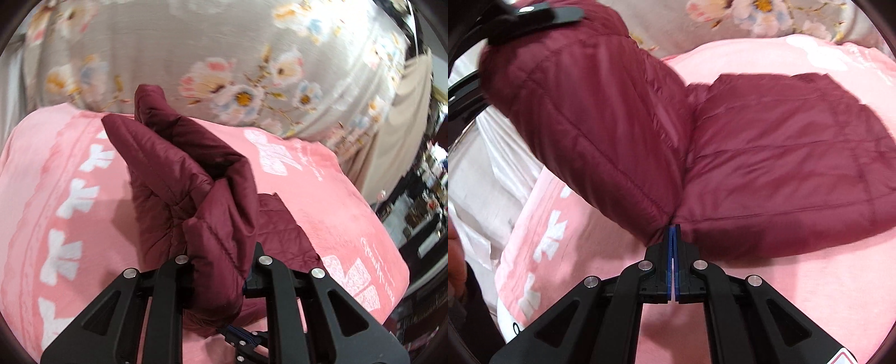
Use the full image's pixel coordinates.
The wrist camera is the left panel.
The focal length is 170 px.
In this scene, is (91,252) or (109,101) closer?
(91,252)

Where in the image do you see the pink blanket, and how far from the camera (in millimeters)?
[349,202], 604 millimeters

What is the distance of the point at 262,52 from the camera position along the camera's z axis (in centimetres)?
47.3

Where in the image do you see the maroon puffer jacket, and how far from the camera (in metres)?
(179, 179), 0.102 metres

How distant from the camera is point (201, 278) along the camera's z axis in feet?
0.21

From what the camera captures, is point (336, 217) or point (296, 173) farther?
point (296, 173)

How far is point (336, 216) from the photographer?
497 millimetres

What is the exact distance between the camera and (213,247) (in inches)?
2.75

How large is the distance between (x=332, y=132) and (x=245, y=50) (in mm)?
695

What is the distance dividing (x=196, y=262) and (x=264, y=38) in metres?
0.65

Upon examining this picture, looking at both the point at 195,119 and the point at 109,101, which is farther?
the point at 195,119

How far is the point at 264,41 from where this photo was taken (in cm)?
43.9

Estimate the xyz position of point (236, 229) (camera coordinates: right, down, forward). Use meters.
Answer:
(0.006, 0.022, 0.078)

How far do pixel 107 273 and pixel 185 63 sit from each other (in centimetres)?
58.6

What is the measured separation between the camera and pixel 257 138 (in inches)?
28.82

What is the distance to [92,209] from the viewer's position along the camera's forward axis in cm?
28.6

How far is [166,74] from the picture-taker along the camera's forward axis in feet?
1.52

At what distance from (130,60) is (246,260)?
60.7cm

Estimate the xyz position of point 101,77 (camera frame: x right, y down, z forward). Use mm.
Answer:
(-416, -354, 395)
